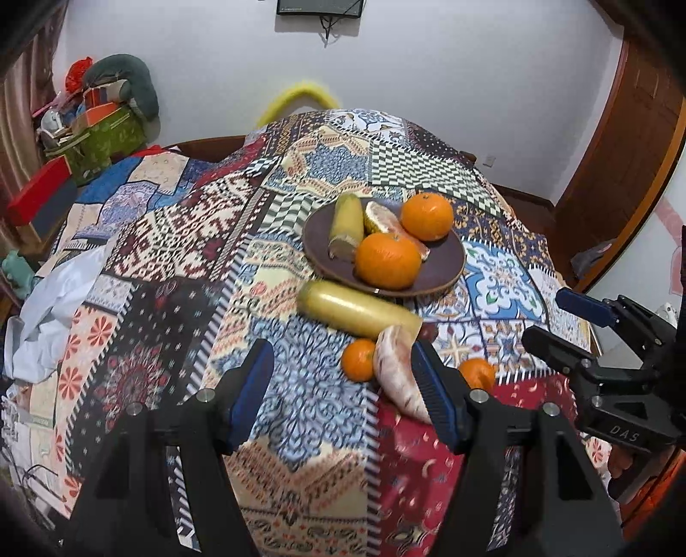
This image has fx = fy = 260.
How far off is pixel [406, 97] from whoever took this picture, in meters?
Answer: 1.194
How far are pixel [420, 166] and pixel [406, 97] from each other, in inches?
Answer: 40.9
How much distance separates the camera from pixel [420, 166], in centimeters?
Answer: 51.0
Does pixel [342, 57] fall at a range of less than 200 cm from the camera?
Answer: yes
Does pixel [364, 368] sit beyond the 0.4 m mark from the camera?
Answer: no
